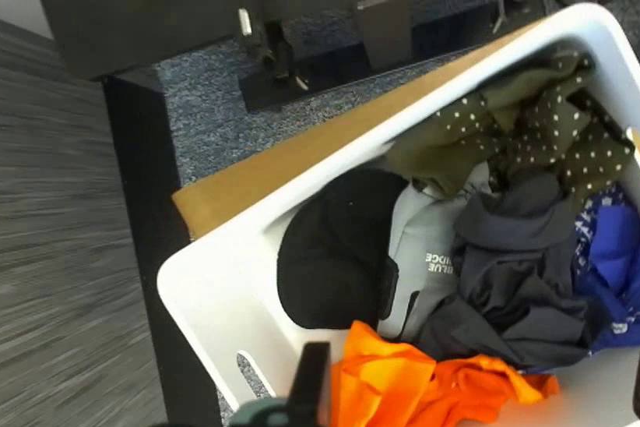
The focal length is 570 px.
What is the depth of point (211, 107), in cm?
128.3
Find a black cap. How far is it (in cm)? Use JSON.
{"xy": [337, 250], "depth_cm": 53.4}
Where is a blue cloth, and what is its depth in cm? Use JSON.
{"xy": [626, 266], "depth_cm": 50.4}
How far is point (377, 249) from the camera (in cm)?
53.2
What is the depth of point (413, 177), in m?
0.507
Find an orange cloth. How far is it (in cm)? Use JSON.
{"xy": [408, 397], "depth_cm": 52.6}
